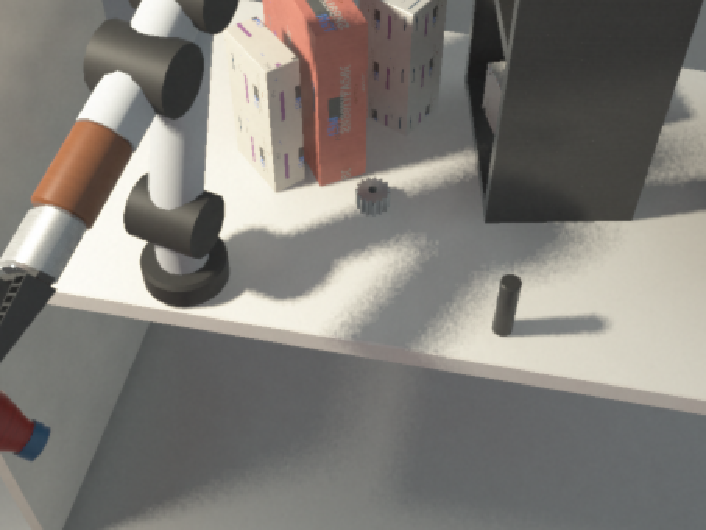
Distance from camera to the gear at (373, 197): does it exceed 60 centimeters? yes
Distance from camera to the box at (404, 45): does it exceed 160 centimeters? no
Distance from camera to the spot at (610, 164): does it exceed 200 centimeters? no
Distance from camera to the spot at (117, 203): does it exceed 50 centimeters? yes
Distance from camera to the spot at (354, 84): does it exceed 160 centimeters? no
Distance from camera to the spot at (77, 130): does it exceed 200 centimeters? no
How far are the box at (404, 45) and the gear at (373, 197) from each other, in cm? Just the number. 17.5
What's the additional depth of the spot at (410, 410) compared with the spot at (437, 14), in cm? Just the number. 68.2
